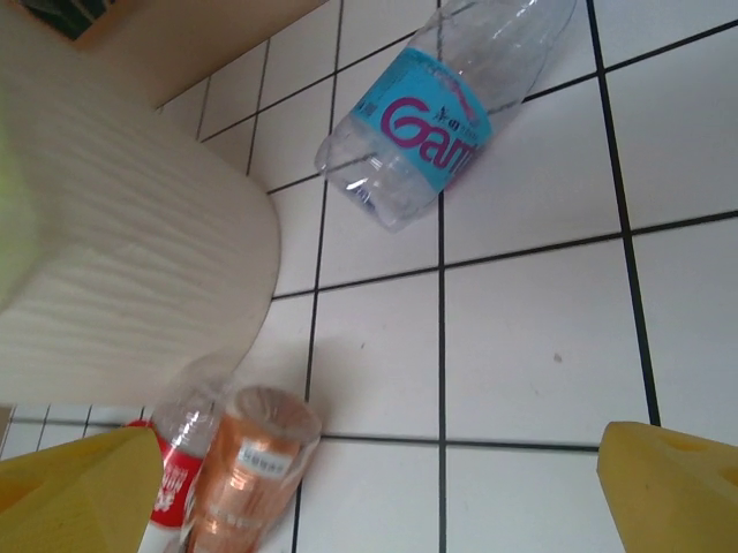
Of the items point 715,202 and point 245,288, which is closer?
point 715,202

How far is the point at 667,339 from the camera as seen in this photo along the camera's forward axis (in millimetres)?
198

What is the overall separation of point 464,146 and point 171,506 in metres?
0.28

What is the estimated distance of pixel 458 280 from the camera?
0.873 feet

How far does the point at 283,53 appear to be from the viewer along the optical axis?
45.5cm

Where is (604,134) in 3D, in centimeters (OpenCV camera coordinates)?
(12.6, -7.9, 24.2)

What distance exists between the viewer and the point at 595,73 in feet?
0.84

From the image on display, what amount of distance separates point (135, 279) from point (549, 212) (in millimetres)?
237

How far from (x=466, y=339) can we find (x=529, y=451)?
0.07 metres

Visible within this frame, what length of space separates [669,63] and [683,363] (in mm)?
154

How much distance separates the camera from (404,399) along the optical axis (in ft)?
0.86

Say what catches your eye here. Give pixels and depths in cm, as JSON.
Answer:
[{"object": "orange bottle", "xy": [248, 462], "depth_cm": 23.6}, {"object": "blue-labelled bottle", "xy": [432, 127], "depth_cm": 23.4}]

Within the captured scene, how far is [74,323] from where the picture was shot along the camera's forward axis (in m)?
0.25

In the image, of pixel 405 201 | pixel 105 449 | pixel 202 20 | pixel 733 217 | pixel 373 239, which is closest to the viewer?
pixel 105 449

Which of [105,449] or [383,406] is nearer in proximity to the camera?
[105,449]

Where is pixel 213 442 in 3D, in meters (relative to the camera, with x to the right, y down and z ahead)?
(-0.087, 0.091, 0.255)

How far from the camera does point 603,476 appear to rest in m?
0.09

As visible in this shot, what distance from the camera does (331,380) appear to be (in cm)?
29.7
